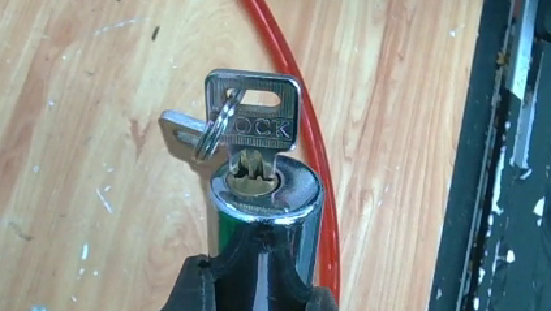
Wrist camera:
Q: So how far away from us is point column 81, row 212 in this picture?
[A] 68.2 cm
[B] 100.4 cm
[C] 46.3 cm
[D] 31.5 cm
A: D
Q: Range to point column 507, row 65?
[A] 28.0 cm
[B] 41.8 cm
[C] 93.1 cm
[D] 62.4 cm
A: B
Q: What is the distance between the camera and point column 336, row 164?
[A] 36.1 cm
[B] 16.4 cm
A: A
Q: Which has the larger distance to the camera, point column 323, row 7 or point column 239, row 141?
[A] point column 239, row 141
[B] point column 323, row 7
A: B
